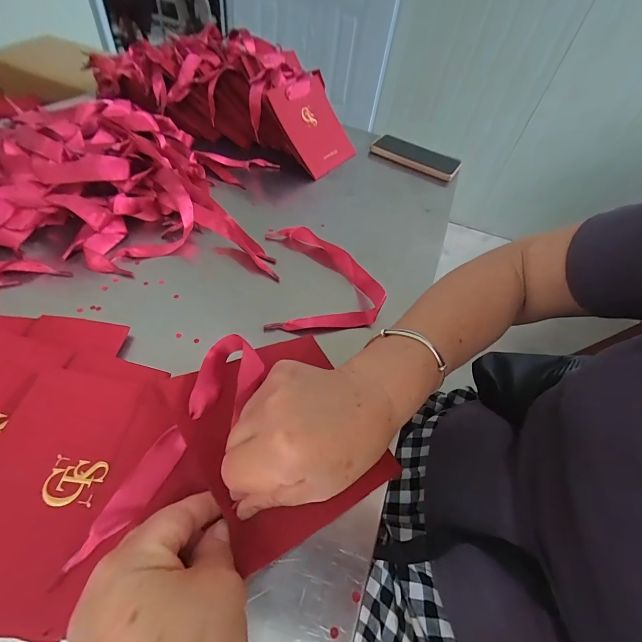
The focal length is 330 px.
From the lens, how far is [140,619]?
0.119m

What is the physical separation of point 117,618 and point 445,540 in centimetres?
24.4

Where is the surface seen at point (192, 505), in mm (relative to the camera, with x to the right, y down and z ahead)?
(-70, 100, 178)

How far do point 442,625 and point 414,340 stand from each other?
0.271 metres

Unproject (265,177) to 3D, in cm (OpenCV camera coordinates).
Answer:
(-9.4, -24.1, 54.7)

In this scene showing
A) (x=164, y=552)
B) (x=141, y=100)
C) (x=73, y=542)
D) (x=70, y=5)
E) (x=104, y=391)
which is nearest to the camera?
(x=164, y=552)

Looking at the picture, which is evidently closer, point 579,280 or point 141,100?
point 579,280

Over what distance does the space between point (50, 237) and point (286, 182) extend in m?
0.339

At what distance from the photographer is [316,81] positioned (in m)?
0.523

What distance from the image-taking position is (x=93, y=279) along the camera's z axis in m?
0.331

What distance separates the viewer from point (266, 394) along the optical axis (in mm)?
190

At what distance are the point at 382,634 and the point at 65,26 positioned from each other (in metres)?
2.125

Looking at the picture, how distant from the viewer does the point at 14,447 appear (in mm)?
210

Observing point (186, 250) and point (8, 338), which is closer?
point (8, 338)

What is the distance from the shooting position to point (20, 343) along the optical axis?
25.2 centimetres

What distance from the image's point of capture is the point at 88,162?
0.359 meters

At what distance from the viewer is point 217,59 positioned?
521 mm

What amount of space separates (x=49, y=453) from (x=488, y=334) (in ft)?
1.083

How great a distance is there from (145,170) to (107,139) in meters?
0.066

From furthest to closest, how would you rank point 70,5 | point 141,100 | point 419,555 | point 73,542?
point 70,5
point 141,100
point 419,555
point 73,542

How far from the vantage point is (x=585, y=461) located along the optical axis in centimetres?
24.9

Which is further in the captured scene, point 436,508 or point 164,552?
point 436,508

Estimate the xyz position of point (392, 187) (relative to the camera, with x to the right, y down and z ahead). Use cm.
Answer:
(12.3, -23.0, 56.2)
